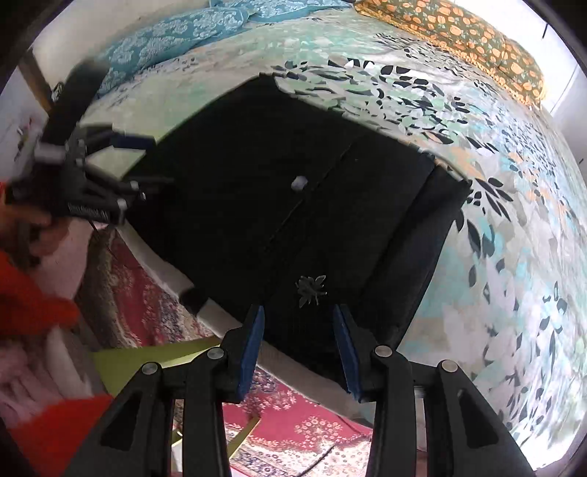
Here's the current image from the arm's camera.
From where the picture was taken, the spot at pixel (117, 218) is about 4.7 inches away.
The photo places the spot at pixel (365, 114) at a depth of 10.6 inches.
The distance between the lens and the spot at pixel (458, 306) is 6.3 inches.
Along the camera's viewing axis, the spot at pixel (133, 361) is 8.6 inches out.
The distance between the camera and the spot at pixel (175, 128) comes out to 8.8 inches.
From the viewpoint of this photo, the spot at pixel (160, 376) is 2.4 inches away.
The z-distance from the camera to the spot at pixel (440, 255) is 7.1 inches.
